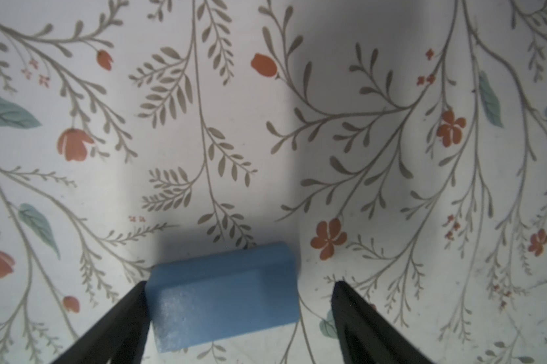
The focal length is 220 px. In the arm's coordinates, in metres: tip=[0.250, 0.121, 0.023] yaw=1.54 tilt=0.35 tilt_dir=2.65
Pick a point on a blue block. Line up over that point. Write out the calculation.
Blue block: pixel (222, 297)
Where the gripper would land: (241, 291)
Offset right in the image ≈ -0.008 m
Offset up in the image ≈ 0.003 m
Image right, in the arm's axes = (cos(yaw), sin(yaw)) = (cos(1.54), sin(1.54)) = (0.031, 1.000)
Image up, in the arm's axes = (-sin(yaw), cos(yaw)) = (-1.000, 0.031)
Move = offset right × image right + offset up × image up = -0.008 × (0.031, 1.000) + 0.003 × (-1.000, 0.031) = (-0.003, -0.008) m
Target = tip + move = (0.250, 0.121) + (-0.003, -0.008) = (0.247, 0.113) m
Length of the move = √((-0.003)² + (-0.008)²) = 0.009 m
Already lined up (within 0.02 m)? 0.009 < 0.02, so yes
